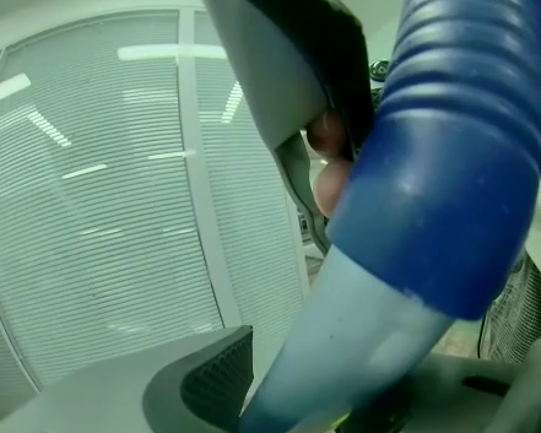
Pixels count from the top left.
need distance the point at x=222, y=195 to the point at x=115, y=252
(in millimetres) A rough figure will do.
~563 mm
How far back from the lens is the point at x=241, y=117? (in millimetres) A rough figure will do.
~963 mm
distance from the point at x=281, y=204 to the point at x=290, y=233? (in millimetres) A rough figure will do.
~179 mm
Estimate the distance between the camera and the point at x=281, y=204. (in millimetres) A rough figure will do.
~1052 mm
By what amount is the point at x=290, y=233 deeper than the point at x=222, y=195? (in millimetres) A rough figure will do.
~161 mm
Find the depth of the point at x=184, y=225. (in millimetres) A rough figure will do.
~820 mm
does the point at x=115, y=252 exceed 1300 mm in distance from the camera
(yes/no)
no
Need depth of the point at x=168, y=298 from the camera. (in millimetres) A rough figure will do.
~763 mm
